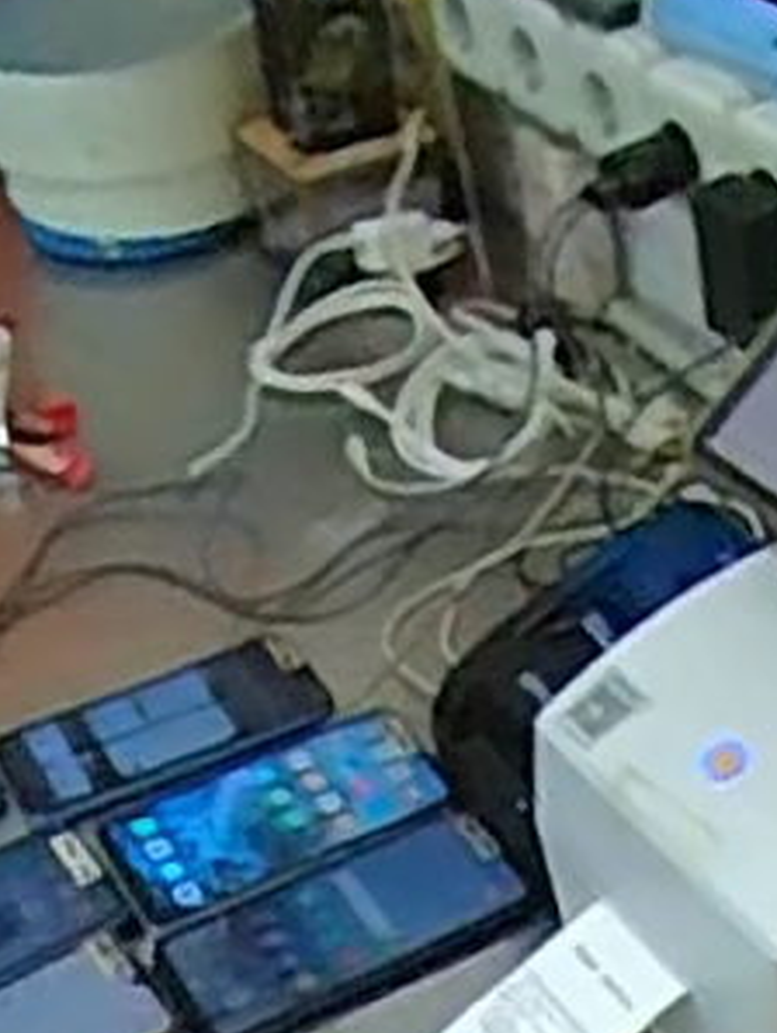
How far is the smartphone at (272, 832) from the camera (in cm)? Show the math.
Edges: (123, 881), (422, 751)
True span across the line of sight ≈ 15.7 cm
Apparent span = √((422 - 123)² + (881 - 751)²) = 326 px
Focal length ≈ 2100 px
Depth = focal length × true span / apparent span = 2100 × 15.7 / 326 = 101.1 cm
